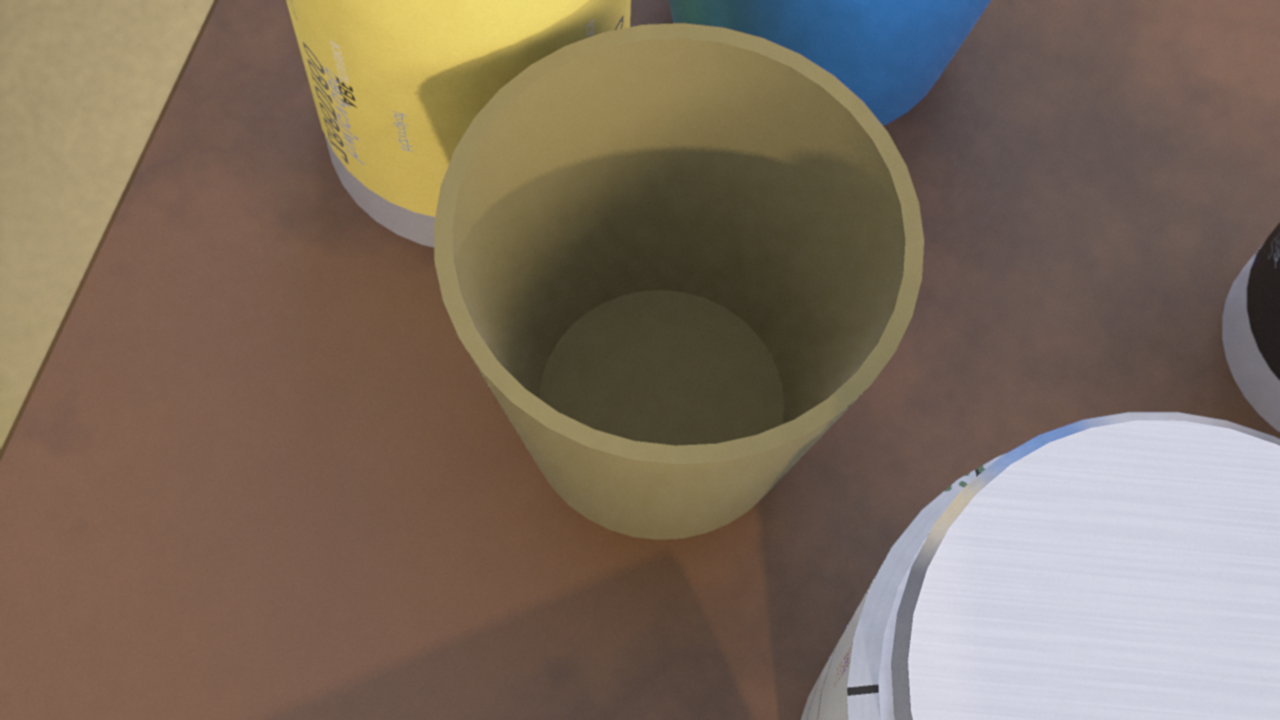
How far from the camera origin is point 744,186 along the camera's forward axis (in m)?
0.33

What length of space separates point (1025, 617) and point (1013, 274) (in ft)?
0.48

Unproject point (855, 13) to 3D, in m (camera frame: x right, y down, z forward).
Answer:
(0.040, -0.064, 0.323)

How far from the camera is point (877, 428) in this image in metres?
0.36

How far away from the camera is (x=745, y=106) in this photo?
0.31 metres

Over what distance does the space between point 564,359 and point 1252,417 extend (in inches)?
5.60

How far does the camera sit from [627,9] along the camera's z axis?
33.3 cm

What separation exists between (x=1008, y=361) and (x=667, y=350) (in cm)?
7.1

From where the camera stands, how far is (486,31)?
295 millimetres

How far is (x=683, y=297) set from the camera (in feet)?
1.20

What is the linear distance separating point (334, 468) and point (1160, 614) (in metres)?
0.17

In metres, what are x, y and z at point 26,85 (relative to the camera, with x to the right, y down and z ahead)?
(-0.476, -0.213, 1.361)

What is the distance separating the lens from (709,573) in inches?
13.62

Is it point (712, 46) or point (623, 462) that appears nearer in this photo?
point (623, 462)

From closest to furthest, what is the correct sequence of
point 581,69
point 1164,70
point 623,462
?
point 623,462, point 581,69, point 1164,70

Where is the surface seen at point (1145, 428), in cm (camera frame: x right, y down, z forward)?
(7.2, 1.0, 24.9)

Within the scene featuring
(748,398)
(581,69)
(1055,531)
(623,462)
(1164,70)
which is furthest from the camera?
(1164,70)

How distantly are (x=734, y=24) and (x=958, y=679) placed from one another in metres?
0.16

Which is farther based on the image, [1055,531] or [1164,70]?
[1164,70]

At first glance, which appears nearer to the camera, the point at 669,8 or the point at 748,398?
the point at 748,398

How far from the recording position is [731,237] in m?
0.34

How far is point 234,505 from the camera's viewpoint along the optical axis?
34.9 cm

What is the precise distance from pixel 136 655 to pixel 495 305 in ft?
0.33
